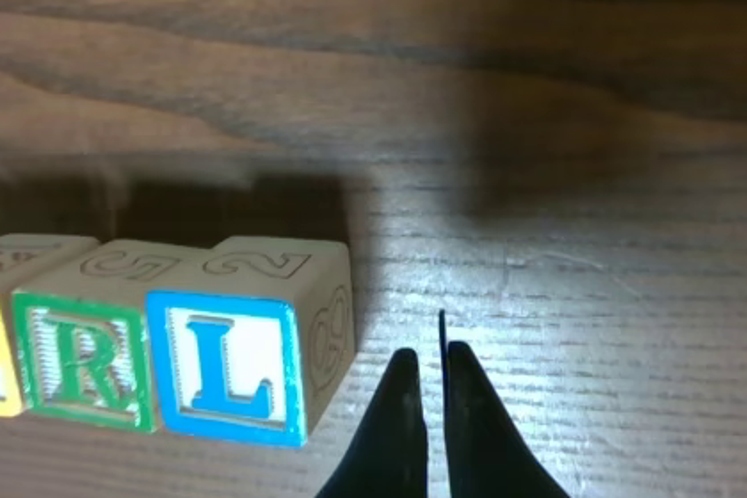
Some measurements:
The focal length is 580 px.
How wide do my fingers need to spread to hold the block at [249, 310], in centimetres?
I'd say 4.1 cm.
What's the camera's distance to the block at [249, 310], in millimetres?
The depth is 102 mm.
